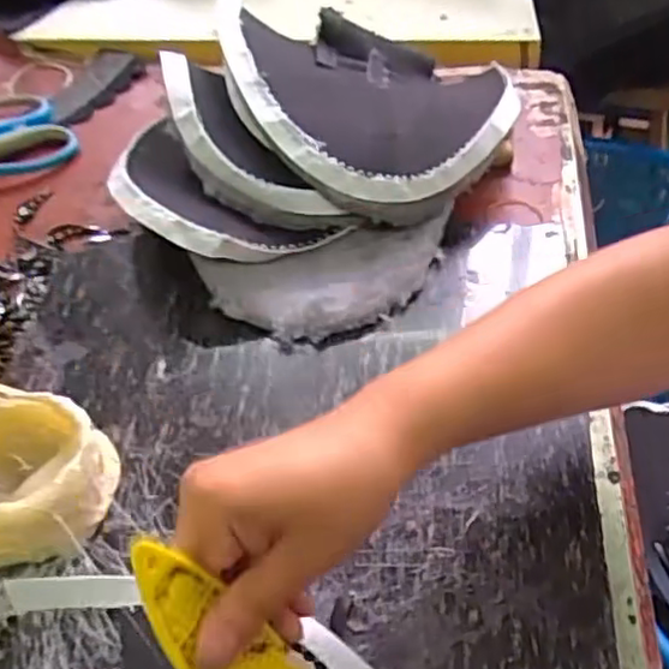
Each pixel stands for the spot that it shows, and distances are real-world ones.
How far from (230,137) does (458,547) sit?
1.037 feet

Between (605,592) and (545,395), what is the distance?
111 millimetres

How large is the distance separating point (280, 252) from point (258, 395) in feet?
0.340

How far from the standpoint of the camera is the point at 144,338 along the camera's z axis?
0.508m

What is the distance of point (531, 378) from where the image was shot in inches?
12.84

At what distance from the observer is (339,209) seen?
0.519m

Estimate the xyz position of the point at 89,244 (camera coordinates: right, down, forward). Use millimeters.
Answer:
(-173, -62, 596)

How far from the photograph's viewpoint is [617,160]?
1.253 meters

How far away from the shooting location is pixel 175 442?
44.9 centimetres

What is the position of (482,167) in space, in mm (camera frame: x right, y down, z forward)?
(110, -117, 537)

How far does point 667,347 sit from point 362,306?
0.690 feet

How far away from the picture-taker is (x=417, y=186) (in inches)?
20.39

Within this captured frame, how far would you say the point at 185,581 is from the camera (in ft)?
0.906

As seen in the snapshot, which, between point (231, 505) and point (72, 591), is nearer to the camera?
point (231, 505)

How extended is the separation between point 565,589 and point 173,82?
0.435m

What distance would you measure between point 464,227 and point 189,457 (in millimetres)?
252

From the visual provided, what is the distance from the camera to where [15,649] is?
377 millimetres

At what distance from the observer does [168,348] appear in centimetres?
49.9

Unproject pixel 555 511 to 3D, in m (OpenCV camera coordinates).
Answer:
(0.123, 0.098, 0.387)
